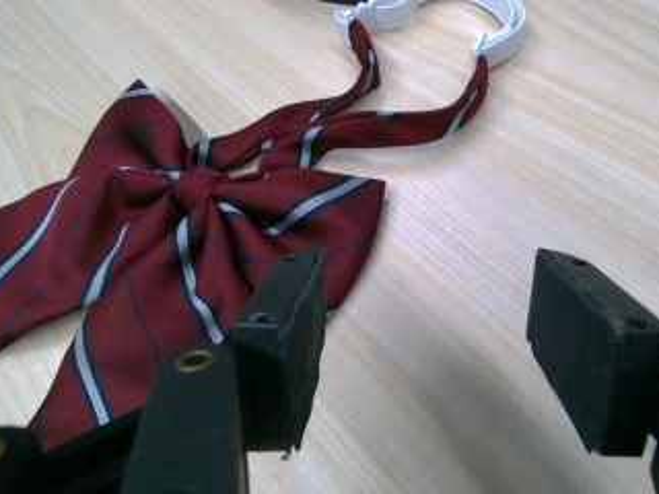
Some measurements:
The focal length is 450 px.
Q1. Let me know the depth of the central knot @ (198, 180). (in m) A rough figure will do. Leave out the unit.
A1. 0.16

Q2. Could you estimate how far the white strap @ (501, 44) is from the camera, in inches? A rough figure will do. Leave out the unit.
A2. 7

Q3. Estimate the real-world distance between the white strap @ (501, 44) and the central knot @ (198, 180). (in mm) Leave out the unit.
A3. 127

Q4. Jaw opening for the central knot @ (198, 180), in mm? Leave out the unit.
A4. 14

